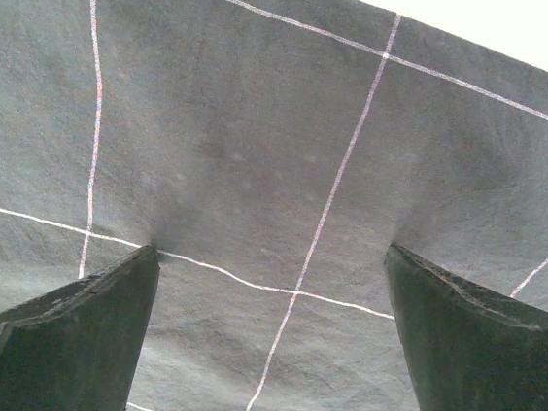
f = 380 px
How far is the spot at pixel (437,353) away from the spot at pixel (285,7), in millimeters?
About 109 mm.
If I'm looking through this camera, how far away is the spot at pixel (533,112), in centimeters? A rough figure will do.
The spot at pixel (533,112) sits about 13 cm away.
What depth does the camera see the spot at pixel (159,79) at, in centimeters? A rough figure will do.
Somewhere near 12 cm.
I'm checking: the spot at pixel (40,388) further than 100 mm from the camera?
No
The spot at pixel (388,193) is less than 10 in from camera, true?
Yes
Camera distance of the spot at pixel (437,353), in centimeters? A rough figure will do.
It's about 10 cm away.
